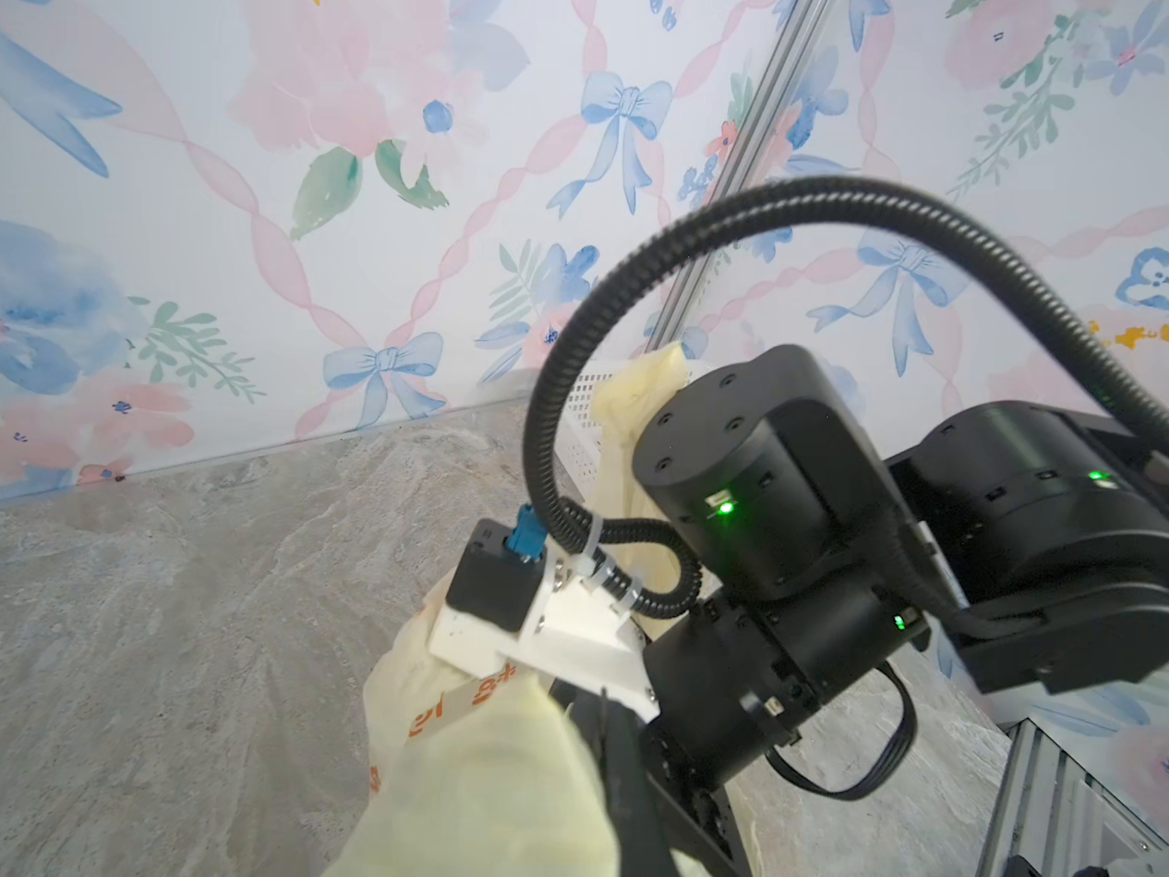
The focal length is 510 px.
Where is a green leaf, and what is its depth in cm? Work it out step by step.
Location: (330, 187)
Edges: (309, 232), (347, 151)
Size in the image = √((347 − 309)² + (232 − 151)²) = 89 px
Actual size ≈ 7.8 cm
Depth = focal length × actual size / size in the image = 510 × 7.8 / 89 = 44.7 cm
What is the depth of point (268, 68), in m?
0.39
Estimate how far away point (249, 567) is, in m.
0.45
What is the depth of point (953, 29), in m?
0.59
